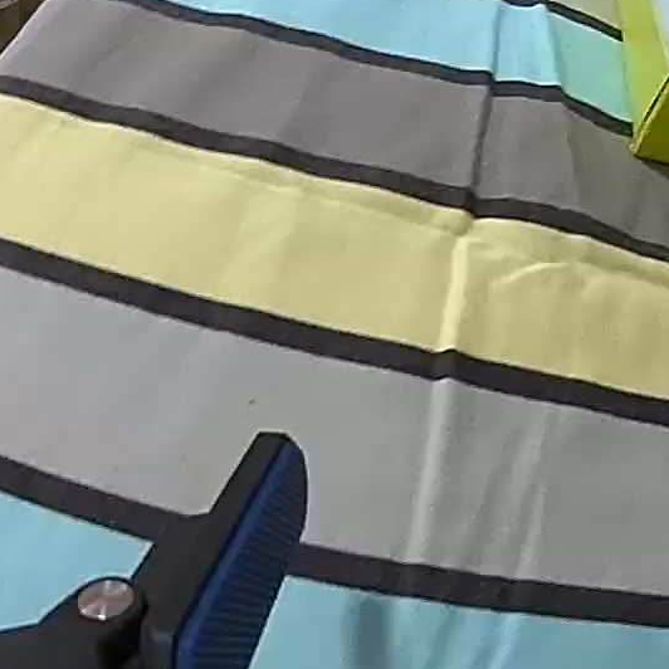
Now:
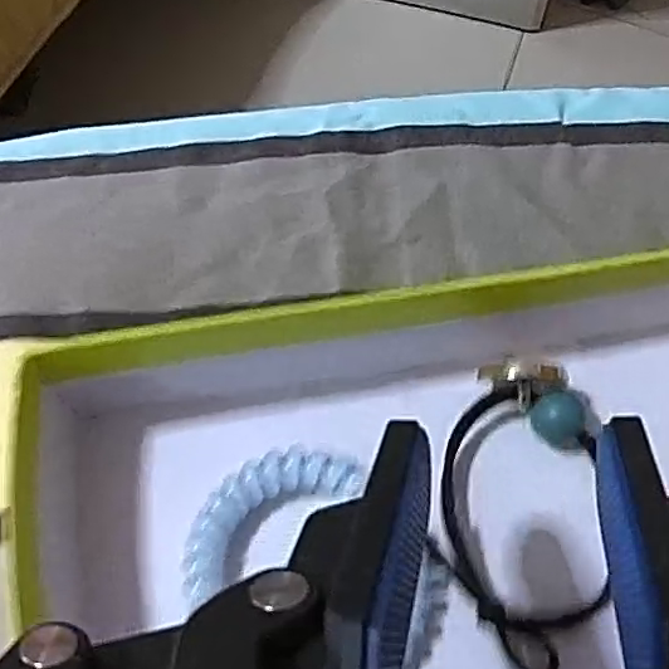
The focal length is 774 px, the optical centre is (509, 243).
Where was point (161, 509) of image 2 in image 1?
out of view
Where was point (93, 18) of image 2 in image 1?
out of view
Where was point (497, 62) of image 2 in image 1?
out of view
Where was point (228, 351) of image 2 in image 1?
out of view
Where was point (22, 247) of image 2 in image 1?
out of view
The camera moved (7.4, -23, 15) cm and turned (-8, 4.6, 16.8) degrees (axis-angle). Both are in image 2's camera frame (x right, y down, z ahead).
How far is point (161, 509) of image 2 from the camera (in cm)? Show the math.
Match in image 1: out of view, so can't triangulate
Depth by eye ≈ 15.0 cm
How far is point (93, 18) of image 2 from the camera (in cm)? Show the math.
Match in image 1: out of view, so can't triangulate
Depth by eye ≈ 87.3 cm
